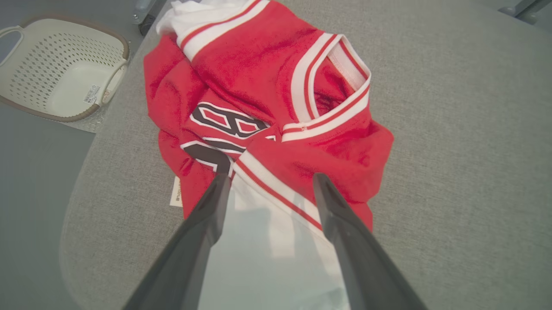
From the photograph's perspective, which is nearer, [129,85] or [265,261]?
[265,261]

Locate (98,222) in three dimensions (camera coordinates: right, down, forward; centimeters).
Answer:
(-15.3, 4.9, 17.7)

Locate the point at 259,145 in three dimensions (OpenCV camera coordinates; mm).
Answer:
(-11, -12, 133)

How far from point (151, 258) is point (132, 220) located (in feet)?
0.120

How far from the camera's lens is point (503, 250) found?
0.176 m

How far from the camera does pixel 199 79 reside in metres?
0.166

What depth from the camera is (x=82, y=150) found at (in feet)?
1.836

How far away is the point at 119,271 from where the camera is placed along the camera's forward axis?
0.552ft

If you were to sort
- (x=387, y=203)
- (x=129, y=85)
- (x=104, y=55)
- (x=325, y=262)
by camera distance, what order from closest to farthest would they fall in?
(x=325, y=262)
(x=387, y=203)
(x=129, y=85)
(x=104, y=55)

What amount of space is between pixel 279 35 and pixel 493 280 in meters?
0.275

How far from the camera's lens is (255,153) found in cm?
13.3

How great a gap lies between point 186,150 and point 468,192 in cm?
24.3

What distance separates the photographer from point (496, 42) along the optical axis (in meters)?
0.244

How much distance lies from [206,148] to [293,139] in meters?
0.064

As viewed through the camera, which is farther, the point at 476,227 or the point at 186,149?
the point at 476,227

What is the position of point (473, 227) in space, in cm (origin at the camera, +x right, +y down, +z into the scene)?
(17.4, 5.5, 18.0)

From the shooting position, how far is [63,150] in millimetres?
562

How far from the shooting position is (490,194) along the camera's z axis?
0.616ft

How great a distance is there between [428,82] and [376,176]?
149mm

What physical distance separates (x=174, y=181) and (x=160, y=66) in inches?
3.92

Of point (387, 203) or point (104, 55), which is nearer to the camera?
point (387, 203)

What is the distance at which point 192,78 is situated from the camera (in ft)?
0.538

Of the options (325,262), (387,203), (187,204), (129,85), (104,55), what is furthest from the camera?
(104,55)
